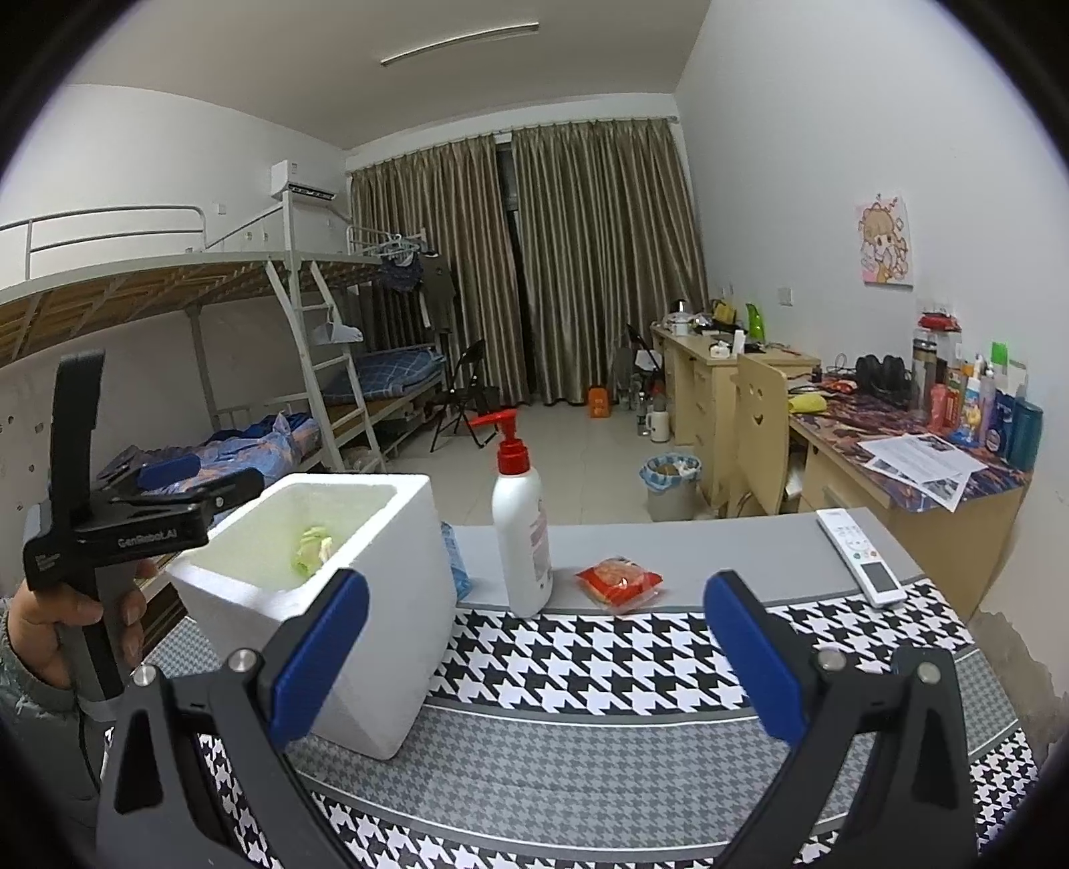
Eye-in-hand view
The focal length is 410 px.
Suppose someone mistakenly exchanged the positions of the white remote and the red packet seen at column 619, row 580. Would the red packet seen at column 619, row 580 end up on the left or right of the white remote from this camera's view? Right.
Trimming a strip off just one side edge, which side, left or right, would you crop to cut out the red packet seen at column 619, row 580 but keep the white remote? Left.
